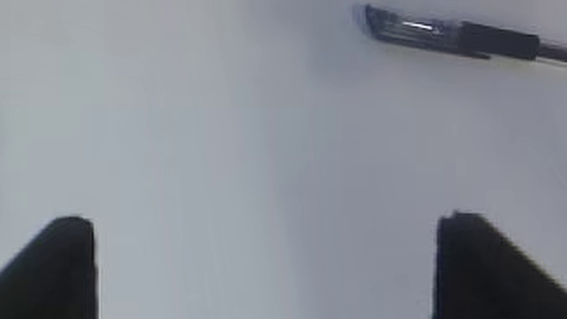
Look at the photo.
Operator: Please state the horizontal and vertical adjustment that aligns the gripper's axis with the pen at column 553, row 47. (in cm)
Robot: right: 11.5 centimeters, down: 4.6 centimeters
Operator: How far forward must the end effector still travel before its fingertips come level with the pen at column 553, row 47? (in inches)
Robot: 8.4 inches
